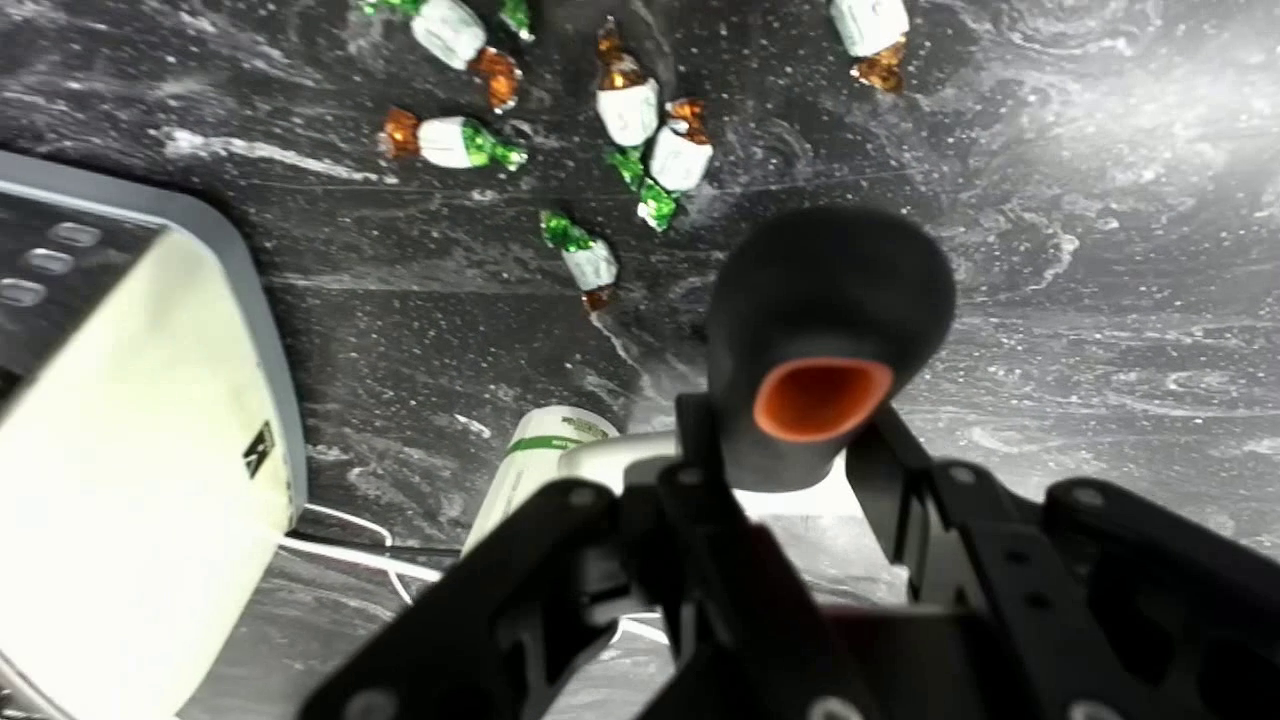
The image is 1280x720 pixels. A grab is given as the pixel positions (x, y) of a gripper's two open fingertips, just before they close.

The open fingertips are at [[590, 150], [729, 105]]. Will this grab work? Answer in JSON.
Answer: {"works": false, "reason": "slips"}

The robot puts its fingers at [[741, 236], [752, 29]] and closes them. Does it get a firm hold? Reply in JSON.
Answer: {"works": false, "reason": "misses"}

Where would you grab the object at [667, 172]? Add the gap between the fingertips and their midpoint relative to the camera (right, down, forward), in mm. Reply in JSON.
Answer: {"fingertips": [[583, 110], [730, 146]], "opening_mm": 57, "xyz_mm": [5, -89, 279]}

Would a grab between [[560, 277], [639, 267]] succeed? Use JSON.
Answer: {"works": true}

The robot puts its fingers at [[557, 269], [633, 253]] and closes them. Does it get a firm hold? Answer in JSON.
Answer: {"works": true}

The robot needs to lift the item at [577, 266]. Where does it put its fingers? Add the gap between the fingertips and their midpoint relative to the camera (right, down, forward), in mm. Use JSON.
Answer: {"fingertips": [[556, 275], [641, 259]], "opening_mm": 42, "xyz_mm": [-22, -43, 333]}

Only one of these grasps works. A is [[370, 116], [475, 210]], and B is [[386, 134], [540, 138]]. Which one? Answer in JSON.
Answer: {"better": "B", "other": "misses"}

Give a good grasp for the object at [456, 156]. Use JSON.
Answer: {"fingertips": [[447, 83], [474, 176]]}

